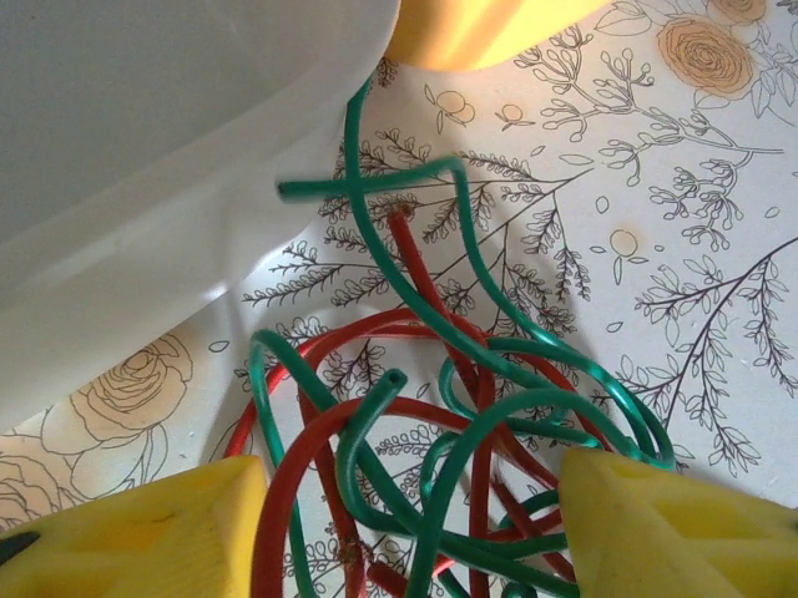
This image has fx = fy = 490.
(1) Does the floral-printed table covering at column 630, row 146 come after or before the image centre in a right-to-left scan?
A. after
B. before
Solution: B.
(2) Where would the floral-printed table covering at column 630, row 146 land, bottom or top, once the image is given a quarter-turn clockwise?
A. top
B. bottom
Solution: B.
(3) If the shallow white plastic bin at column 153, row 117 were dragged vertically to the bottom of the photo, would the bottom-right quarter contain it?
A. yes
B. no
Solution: B.
